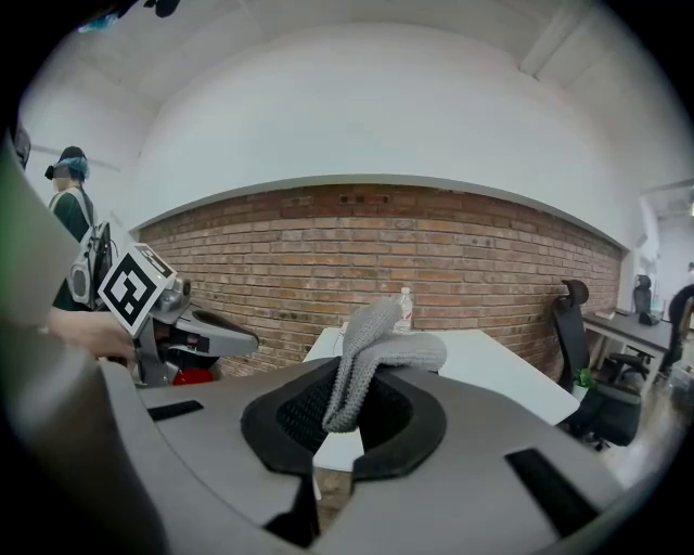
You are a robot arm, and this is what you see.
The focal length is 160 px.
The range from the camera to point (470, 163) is 52.0 centimetres.
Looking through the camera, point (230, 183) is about 64.8 centimetres away.
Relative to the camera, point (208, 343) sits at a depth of 13.9 centimetres.
